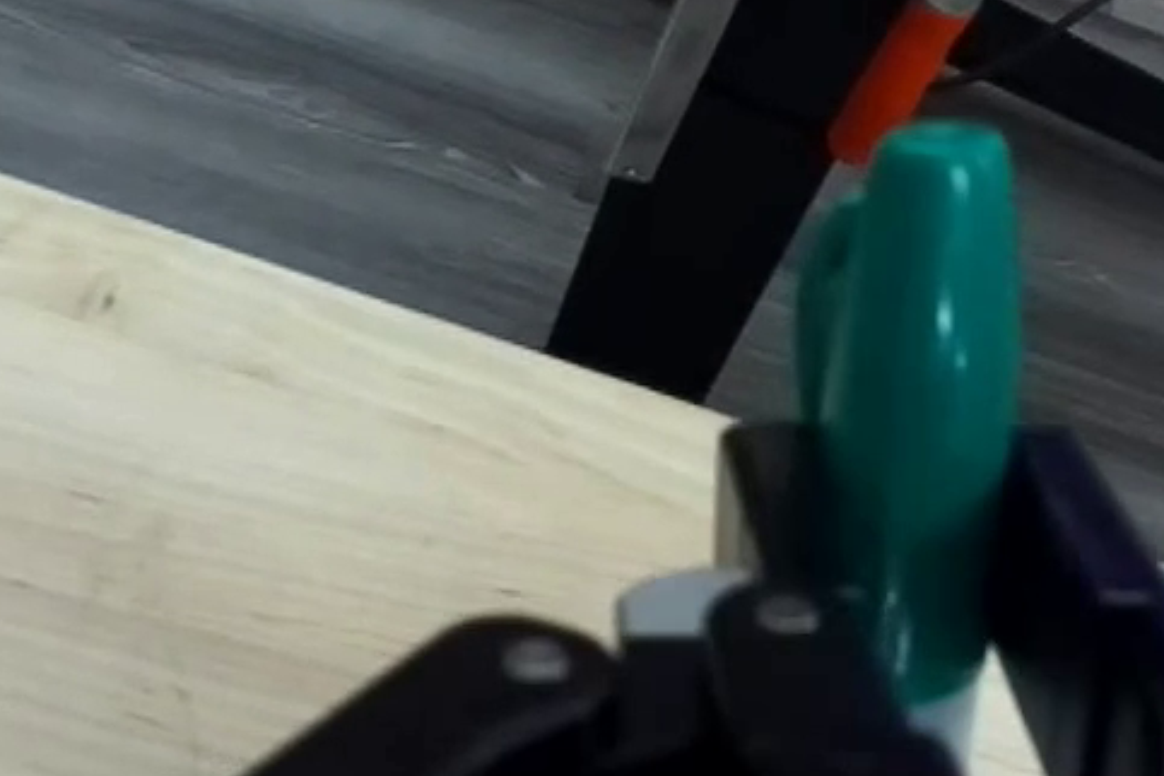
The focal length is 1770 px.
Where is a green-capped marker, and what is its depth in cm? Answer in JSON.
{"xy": [904, 309], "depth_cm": 15.4}
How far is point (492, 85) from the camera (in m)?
1.536
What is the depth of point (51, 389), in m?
0.298
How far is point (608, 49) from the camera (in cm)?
159.1
